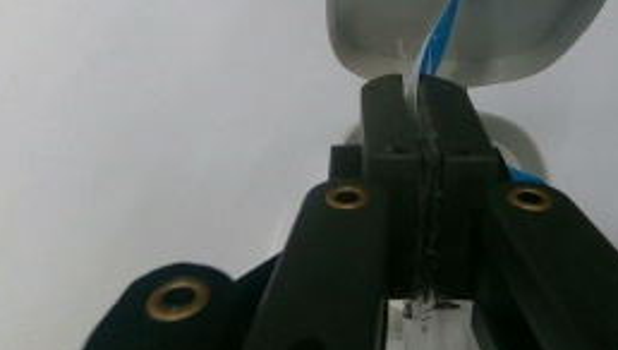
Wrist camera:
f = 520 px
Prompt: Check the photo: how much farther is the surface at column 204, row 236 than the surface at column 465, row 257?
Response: 186 mm

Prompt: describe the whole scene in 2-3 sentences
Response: A dark gripper with brass-coloured rings at its joints reaches in from the bottom of the view, its two fingers close together. A thin blue and white piece sticks up from between the fingertips, in front of a pale rounded object. The background is a plain light grey surface.

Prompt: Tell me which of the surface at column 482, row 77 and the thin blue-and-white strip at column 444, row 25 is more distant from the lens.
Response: the surface at column 482, row 77

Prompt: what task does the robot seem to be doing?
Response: It seems to be gripping a thin, flexible piece next to a pale rounded object, perhaps to pull or lift it.

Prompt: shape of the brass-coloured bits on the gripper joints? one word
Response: Ring

